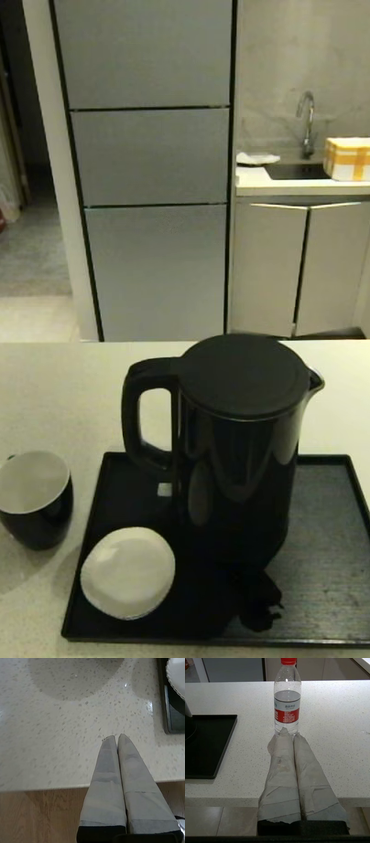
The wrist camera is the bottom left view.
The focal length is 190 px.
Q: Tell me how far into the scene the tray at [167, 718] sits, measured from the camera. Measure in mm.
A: It's about 216 mm away.
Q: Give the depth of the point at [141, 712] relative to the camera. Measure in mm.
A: It's roughly 228 mm from the lens.
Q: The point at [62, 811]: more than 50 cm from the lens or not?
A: yes
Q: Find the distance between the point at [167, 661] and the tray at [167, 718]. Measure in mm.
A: ~72 mm
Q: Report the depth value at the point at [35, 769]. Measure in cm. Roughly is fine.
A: Estimated at 22 cm.
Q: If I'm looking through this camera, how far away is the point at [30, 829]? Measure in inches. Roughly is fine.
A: About 39 in.
